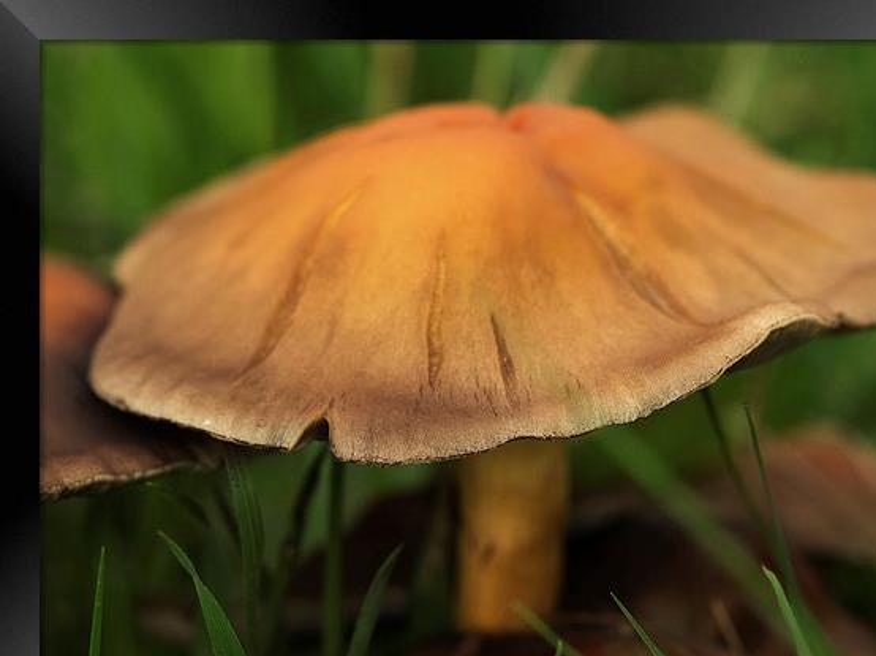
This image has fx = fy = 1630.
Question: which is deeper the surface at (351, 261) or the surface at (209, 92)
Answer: The surface at (209, 92).

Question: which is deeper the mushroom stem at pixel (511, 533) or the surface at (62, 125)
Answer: The surface at (62, 125).

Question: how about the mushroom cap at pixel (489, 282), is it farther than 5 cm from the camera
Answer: Yes.

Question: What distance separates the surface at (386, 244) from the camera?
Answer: 10.8 cm.

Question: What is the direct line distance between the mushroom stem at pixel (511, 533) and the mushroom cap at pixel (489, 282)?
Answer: 2.7 cm.

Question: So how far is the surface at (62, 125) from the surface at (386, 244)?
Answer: 8.6 cm.

